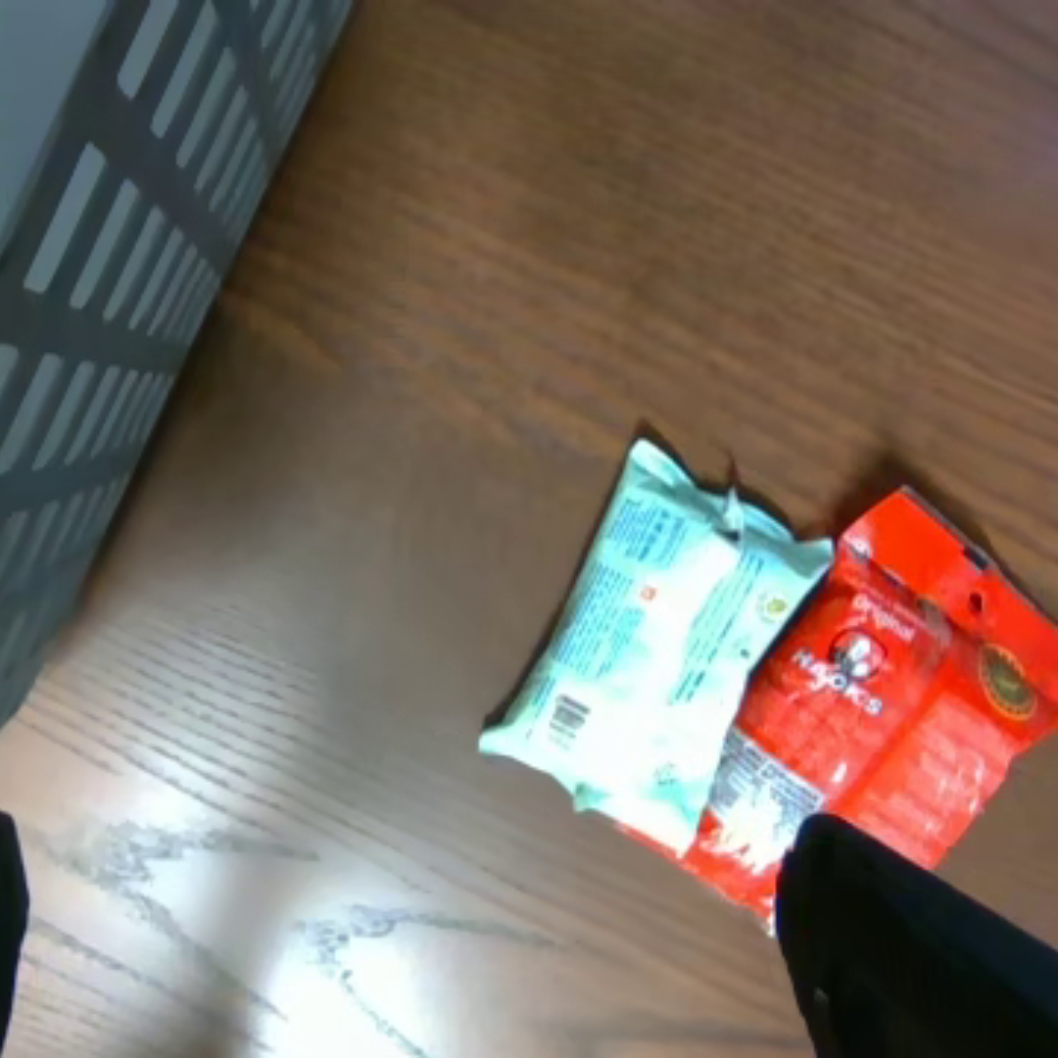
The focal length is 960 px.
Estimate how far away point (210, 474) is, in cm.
37.5
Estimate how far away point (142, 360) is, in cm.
25.7
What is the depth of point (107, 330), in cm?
21.0
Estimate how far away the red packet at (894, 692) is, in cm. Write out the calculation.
Real size ≈ 15.9 cm
Opposite edges: (717, 886), (1003, 575)
Size in pixels = √((1003 − 717)² + (886 − 575)²) = 423 px
Depth = focal length × real size ÷ size in pixels = 960 × 15.9 ÷ 423 = 36.1 cm
